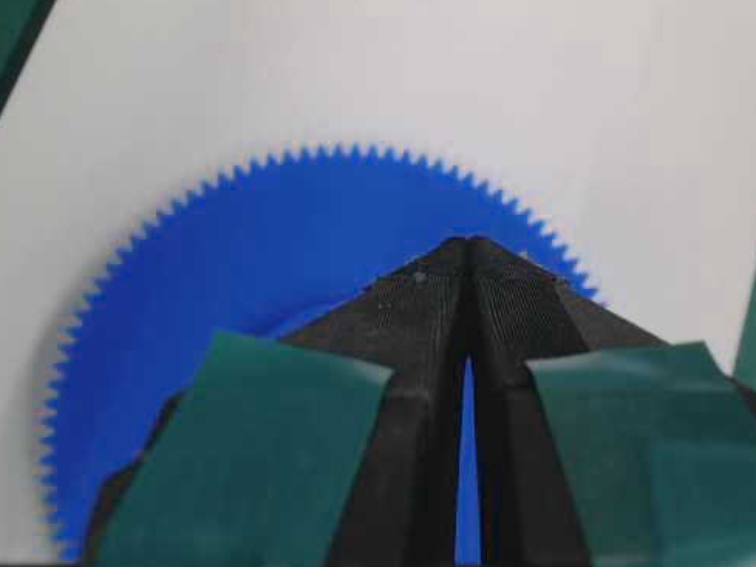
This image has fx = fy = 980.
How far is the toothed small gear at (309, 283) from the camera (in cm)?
26.0
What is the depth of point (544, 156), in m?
0.287
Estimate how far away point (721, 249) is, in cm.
28.6
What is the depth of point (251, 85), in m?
0.284
